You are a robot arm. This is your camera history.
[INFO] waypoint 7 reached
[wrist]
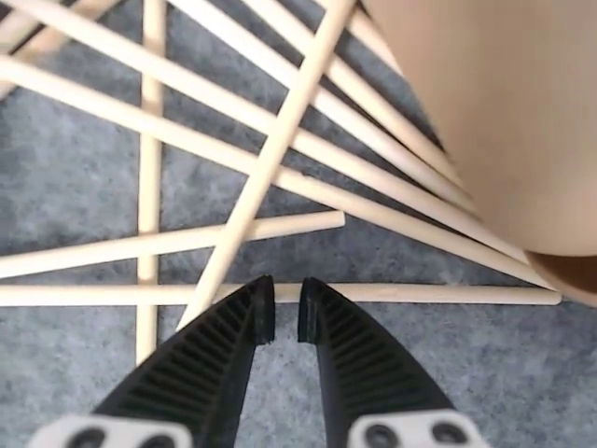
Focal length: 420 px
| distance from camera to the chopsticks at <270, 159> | 0.114 metres |
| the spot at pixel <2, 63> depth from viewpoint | 0.102 metres |
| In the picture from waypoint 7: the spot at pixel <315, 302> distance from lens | 0.110 metres |
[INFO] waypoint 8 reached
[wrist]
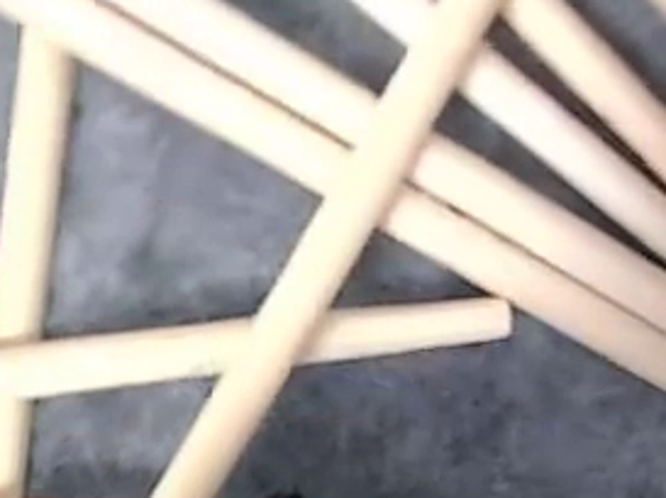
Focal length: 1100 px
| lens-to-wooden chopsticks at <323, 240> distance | 0.116 metres |
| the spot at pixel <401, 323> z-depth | 0.122 metres |
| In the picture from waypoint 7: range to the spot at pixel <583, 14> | 0.061 metres |
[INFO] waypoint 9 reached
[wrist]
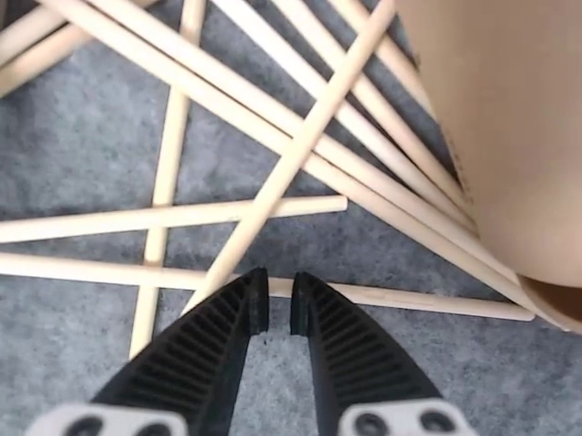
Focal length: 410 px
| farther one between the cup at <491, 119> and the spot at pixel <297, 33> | The spot at pixel <297, 33> |
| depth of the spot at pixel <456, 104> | 0.090 metres |
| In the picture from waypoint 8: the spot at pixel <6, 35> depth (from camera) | 0.121 metres |
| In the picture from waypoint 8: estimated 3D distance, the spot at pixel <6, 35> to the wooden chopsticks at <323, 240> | 0.040 metres |
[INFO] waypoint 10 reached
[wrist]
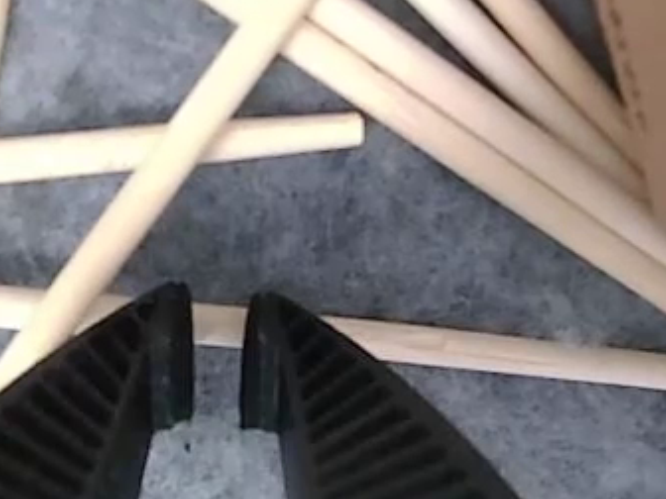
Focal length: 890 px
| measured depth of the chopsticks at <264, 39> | 0.113 metres |
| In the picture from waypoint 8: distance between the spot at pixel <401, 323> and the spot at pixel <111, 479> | 0.038 metres |
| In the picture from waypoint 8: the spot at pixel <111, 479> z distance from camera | 0.125 metres |
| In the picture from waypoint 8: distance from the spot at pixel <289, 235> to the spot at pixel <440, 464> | 0.032 metres |
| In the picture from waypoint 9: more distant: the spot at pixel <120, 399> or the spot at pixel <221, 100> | The spot at pixel <221, 100> |
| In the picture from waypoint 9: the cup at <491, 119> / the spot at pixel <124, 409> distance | 0.089 metres |
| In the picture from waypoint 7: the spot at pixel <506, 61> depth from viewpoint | 0.071 metres |
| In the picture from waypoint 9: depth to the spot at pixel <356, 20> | 0.117 metres |
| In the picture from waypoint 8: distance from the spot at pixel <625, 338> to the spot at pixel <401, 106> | 0.036 metres |
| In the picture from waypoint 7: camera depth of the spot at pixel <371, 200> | 0.126 metres |
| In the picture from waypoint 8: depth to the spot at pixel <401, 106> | 0.116 metres |
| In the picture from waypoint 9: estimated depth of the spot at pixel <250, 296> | 0.108 metres |
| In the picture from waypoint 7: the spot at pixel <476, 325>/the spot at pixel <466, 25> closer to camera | The spot at pixel <466, 25> |
